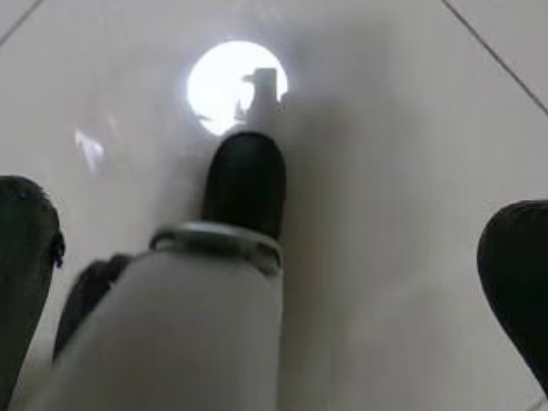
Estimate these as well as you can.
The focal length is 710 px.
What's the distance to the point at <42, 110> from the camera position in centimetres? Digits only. 60.2
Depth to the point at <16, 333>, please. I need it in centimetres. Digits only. 8.7
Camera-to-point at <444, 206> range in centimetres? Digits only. 60.9
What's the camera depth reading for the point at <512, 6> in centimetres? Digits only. 57.7
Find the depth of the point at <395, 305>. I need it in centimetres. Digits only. 62.3
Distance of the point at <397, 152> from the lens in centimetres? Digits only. 60.2
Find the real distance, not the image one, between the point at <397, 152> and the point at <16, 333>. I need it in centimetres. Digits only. 53.8
